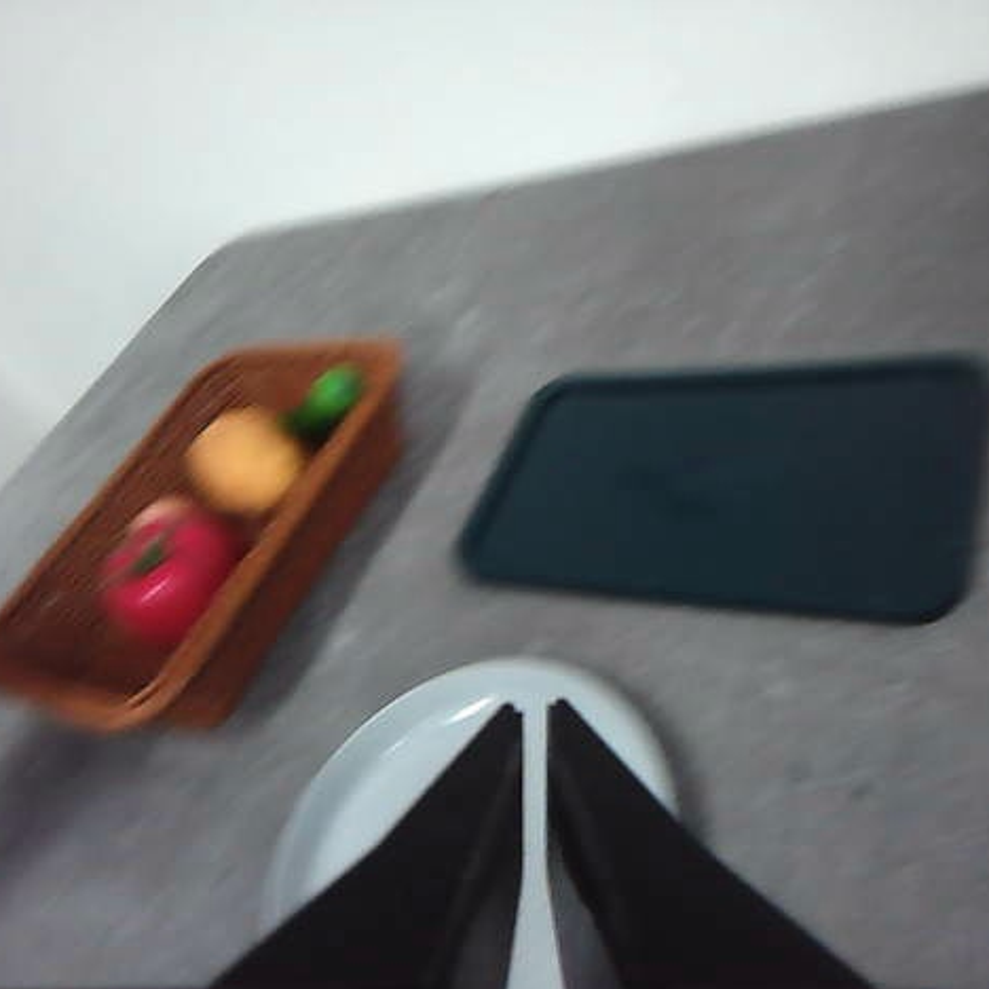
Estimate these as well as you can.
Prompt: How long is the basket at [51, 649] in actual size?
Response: 11 in

